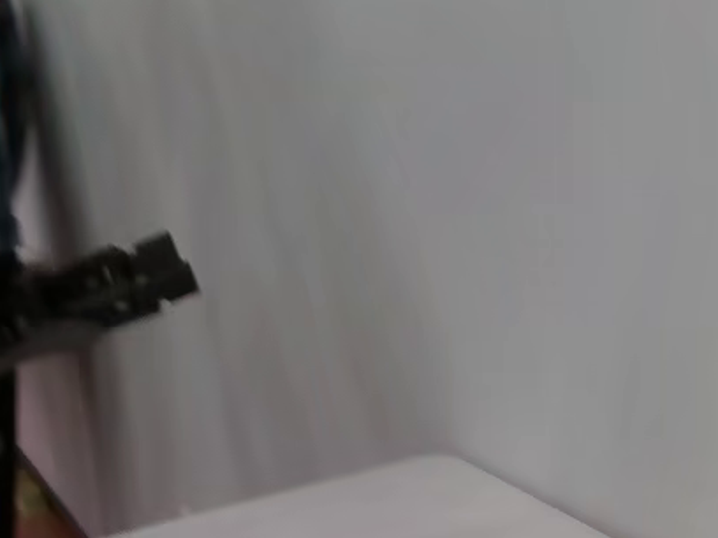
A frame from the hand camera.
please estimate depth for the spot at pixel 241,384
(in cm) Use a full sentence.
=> The spot at pixel 241,384 is at a depth of 126.1 cm.
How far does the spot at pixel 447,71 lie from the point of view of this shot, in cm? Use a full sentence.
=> Along the camera's viewing axis, the spot at pixel 447,71 is 79.4 cm out.
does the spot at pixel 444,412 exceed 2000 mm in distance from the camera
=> No.
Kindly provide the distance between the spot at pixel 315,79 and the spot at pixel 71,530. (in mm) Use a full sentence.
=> The 3D distance between the spot at pixel 315,79 and the spot at pixel 71,530 comes to 1343 mm.
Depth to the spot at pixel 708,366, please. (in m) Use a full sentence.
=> Along the camera's viewing axis, the spot at pixel 708,366 is 0.623 m out.
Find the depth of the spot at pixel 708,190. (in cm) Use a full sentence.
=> From the lens, the spot at pixel 708,190 is about 59.8 cm away.
